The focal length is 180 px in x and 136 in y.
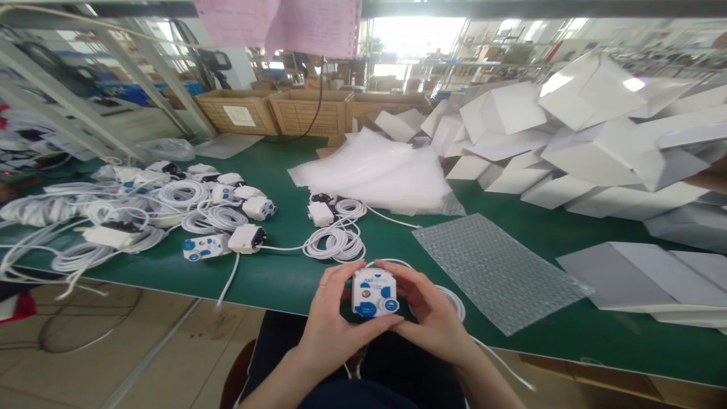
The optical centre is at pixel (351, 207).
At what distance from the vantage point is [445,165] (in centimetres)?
55.1

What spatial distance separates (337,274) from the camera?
0.222 metres

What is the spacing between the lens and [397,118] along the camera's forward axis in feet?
1.810

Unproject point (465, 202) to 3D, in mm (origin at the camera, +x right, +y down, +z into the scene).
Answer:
(397, -23, 628)

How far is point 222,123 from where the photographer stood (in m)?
0.799

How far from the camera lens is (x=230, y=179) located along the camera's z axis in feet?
1.560

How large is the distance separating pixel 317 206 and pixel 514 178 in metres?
0.524

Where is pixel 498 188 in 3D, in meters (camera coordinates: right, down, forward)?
(0.419, -0.073, 0.514)

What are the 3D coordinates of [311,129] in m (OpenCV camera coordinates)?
(-0.182, -0.465, 0.809)

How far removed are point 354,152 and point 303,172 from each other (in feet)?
0.503

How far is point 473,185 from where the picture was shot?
23.29 inches

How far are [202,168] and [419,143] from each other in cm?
65.9

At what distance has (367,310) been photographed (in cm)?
21.0

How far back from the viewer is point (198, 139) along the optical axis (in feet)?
2.753

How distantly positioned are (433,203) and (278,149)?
91.8 centimetres

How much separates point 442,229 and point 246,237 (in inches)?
16.32

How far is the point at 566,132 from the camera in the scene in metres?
0.360
